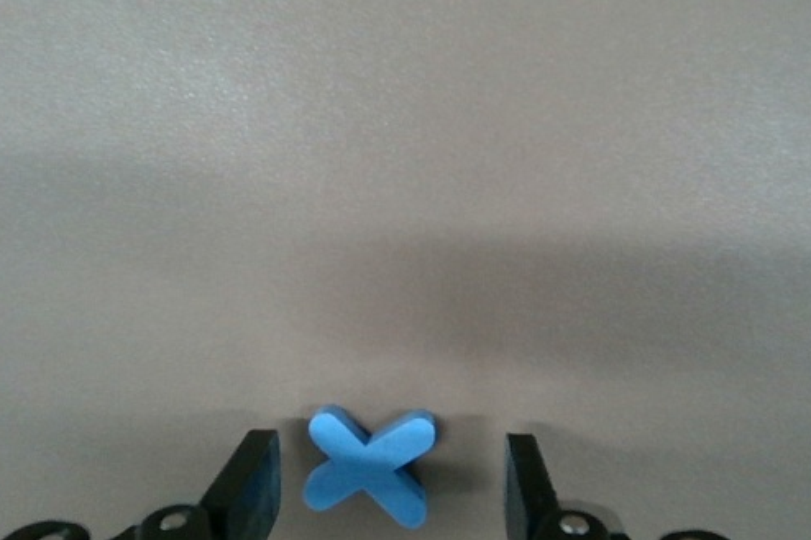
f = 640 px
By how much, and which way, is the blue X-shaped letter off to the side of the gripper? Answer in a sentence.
Seen from the wrist camera, the blue X-shaped letter is offset from the fingertips by 5 millimeters to the left.
